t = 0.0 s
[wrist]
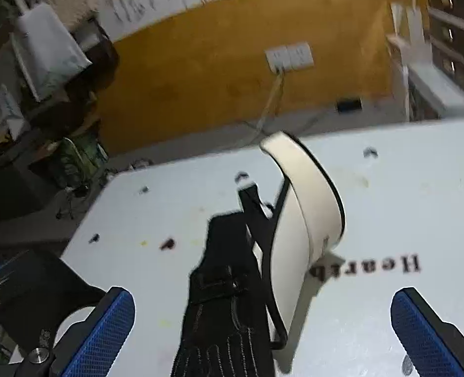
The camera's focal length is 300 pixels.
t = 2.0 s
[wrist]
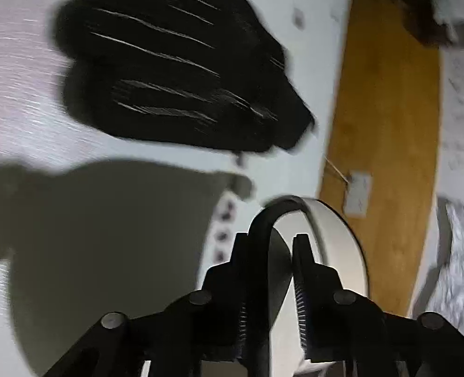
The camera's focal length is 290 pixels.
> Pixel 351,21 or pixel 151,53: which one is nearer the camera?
pixel 151,53
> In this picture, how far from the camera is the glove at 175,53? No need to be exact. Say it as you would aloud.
thirteen centimetres
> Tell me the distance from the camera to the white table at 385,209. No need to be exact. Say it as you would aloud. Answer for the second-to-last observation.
forty-one centimetres
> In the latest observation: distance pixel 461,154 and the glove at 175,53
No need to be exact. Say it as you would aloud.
one hundred nineteen centimetres
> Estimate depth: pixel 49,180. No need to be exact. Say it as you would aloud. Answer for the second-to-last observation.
one hundred forty-five centimetres
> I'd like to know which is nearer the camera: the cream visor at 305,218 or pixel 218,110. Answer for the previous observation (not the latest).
the cream visor at 305,218
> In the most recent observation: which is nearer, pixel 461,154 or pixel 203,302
pixel 203,302
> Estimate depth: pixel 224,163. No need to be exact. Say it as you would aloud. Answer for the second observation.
twenty-six centimetres
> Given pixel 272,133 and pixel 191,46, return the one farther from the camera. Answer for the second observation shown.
pixel 272,133
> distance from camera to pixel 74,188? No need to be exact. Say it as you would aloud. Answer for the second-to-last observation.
one hundred forty-three centimetres
